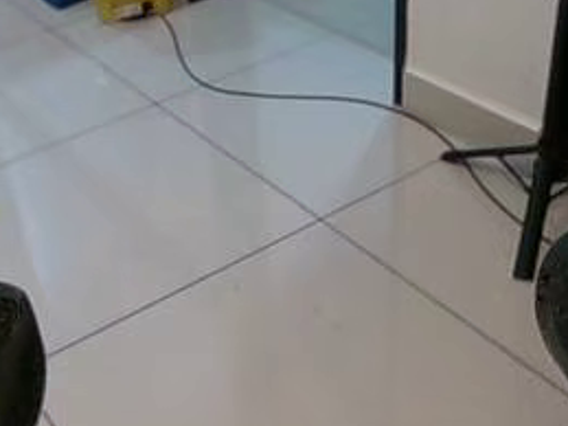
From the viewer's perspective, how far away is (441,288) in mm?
1210

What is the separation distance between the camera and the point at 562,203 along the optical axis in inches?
53.23

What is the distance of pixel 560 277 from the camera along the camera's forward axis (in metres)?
0.097

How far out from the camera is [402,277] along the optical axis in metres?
1.229
